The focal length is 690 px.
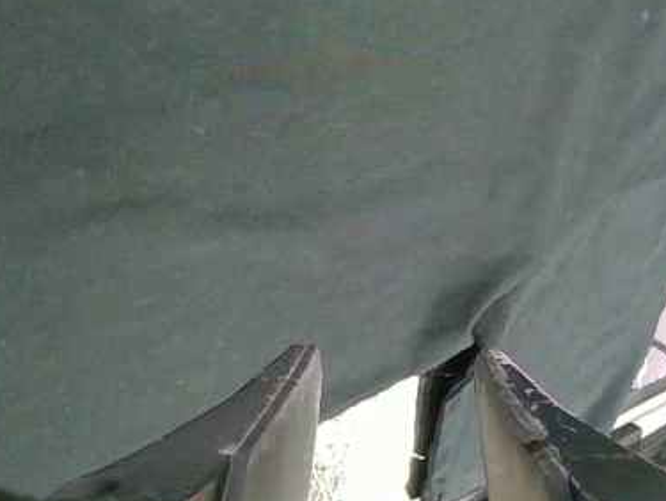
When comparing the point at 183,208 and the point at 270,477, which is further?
the point at 183,208

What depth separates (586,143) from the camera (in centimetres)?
33.3

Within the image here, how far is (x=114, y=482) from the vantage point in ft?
0.249

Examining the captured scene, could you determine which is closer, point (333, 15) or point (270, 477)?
point (270, 477)

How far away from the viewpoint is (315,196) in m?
0.248

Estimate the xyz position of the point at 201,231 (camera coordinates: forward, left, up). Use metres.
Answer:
(0.226, 0.041, 0.006)

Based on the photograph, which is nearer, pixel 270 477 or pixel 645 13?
pixel 270 477

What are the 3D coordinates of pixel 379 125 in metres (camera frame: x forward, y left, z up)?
(0.254, -0.017, 0.045)

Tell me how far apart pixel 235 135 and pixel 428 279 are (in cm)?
11.6

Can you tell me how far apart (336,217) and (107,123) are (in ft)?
0.294

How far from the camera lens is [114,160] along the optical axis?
20.2 centimetres

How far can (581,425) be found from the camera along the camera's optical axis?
96 mm

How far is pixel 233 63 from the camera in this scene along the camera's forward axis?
0.213 m

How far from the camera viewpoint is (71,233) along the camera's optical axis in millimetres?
202

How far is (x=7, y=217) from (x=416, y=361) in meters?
0.184

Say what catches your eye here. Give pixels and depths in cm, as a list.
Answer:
- cloth (281, 71): 22.3 cm

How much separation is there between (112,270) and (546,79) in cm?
19.8

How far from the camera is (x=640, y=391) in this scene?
487 mm
